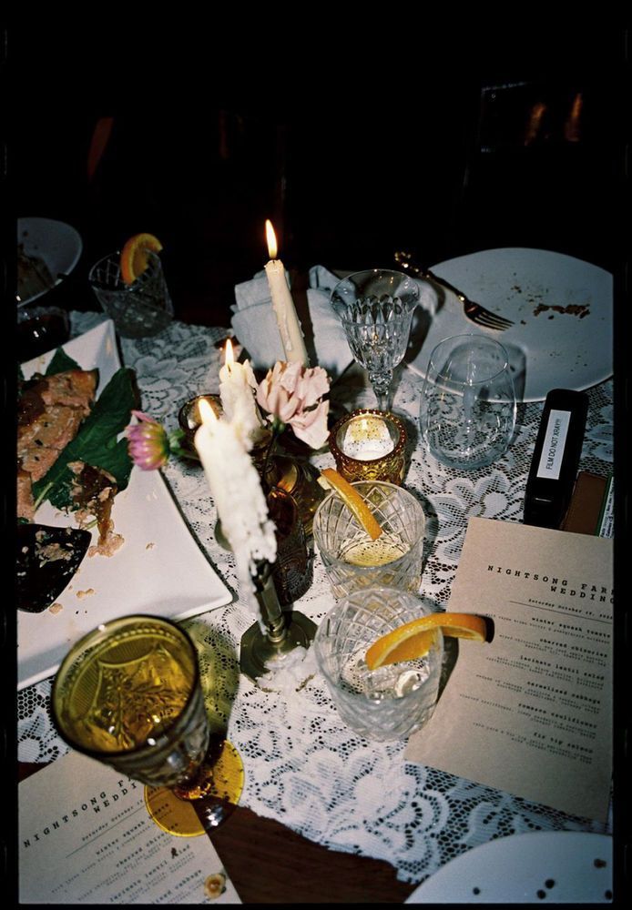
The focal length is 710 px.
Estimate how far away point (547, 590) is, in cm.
46.6
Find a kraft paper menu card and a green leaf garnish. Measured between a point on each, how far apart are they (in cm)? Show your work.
Kraft paper menu card: at (531, 668), depth ≈ 44.0 cm
Green leaf garnish: at (95, 443), depth ≈ 61.0 cm
Difference across the image ≈ 35.5 cm
Depth difference = 61.0 − 44.0 = 17.0 cm
Straight-line distance = √(difference across the image² + depth difference²) = √(35.5² + 17.0²) = 39.4 cm
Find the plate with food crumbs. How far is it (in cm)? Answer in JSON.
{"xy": [129, 557], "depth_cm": 53.7}
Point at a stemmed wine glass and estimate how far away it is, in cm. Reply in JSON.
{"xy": [149, 719], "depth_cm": 42.1}
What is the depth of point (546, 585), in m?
0.468
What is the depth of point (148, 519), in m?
0.554
